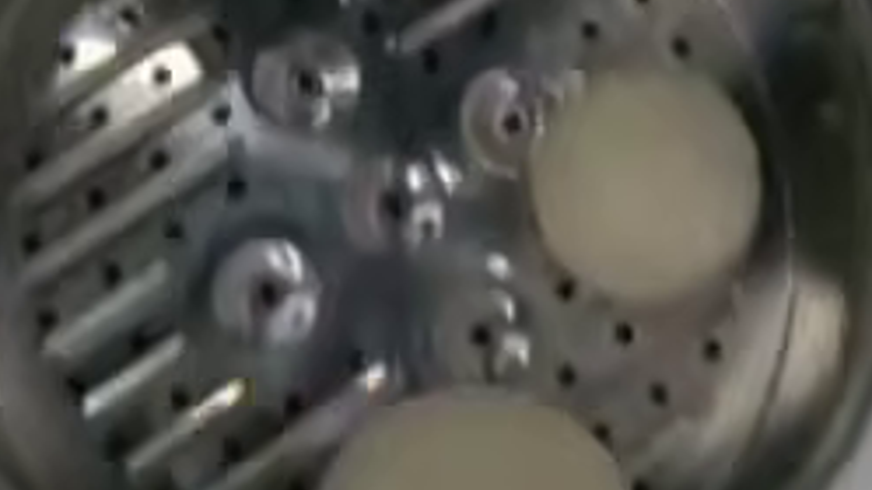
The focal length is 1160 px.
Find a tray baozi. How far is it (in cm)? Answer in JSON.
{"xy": [639, 176], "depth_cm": 36.0}
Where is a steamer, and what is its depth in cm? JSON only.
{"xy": [29, 64], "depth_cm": 37.9}
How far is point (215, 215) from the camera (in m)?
0.380
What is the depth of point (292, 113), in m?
0.388
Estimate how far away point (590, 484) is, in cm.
23.8
